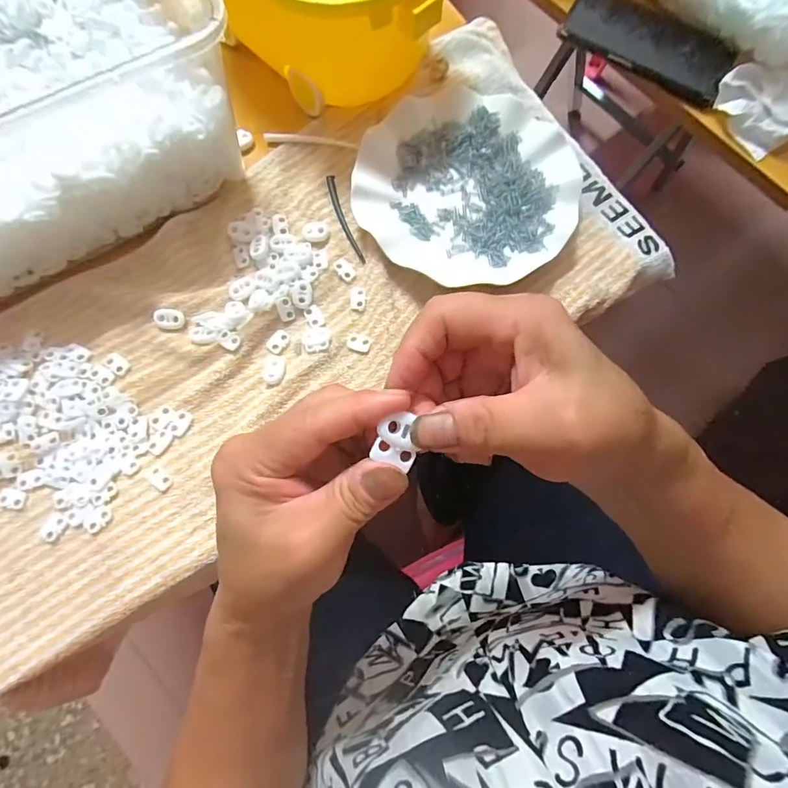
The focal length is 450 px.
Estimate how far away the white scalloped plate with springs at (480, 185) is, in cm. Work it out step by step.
Endpoints: (351, 185), (582, 185)
Physical size ≈ 19.5 cm
Apparent size = 582 - 351 = 231 px
Distance from the camera = focal length · physical size / apparent size = 450 · 19.5 / 231 = 38.0 cm
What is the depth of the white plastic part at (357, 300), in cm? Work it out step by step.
Endpoints: (357, 286), (357, 311)
Physical size ≈ 2.0 cm
Apparent size = 311 - 286 = 25 px
Distance from the camera = focal length · physical size / apparent size = 450 · 2.0 / 25 = 36.0 cm
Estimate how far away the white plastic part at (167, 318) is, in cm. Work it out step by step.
Endpoints: (152, 319), (186, 319)
Physical size ≈ 2.7 cm
Apparent size = 186 - 152 = 34 px
Distance from the camera = focal length · physical size / apparent size = 450 · 2.7 / 34 = 35.7 cm
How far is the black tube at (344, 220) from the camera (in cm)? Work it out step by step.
Endpoints: (327, 175), (360, 263)
Physical size ≈ 8.0 cm
Apparent size = √((360 - 327)² + (263 - 175)²) = 94 px
Distance from the camera = focal length · physical size / apparent size = 450 · 8.0 / 94 = 38.3 cm
